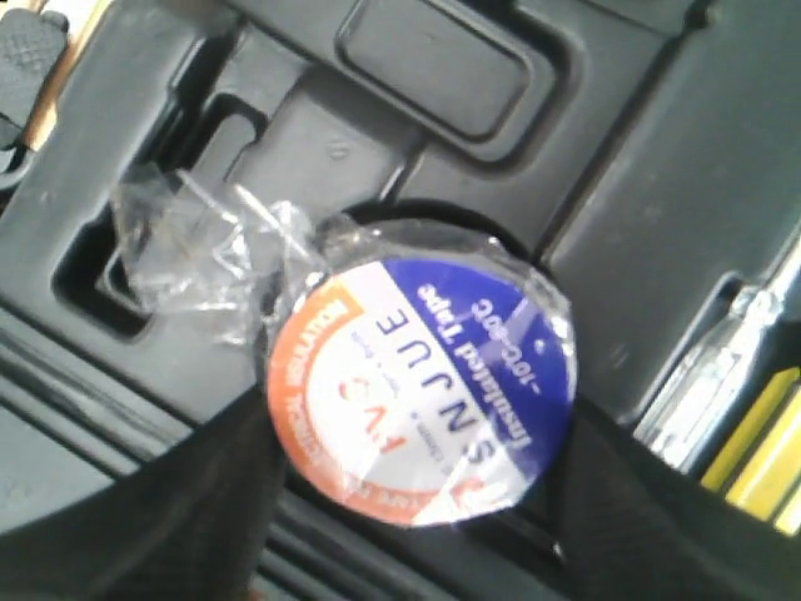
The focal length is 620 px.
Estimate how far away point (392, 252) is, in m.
0.102
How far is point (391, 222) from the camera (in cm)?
12.3
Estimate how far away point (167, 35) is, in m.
0.123
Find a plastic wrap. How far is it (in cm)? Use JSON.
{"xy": [416, 351], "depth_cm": 10.1}
